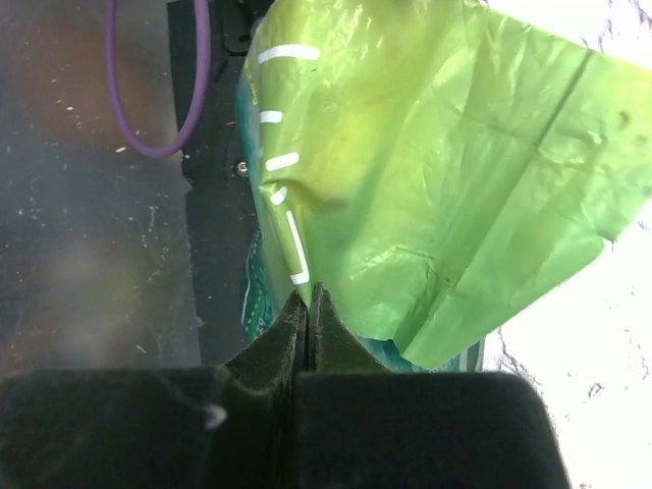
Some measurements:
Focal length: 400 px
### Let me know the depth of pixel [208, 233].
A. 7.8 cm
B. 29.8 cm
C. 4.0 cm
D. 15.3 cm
B.

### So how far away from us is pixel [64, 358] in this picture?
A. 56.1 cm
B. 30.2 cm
B.

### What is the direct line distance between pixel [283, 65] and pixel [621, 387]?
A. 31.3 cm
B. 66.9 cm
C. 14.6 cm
A.

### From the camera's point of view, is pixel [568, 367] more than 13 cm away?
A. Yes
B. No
A.

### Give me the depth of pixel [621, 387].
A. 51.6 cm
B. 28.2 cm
B.

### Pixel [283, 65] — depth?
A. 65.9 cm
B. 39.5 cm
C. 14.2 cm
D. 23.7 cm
C.

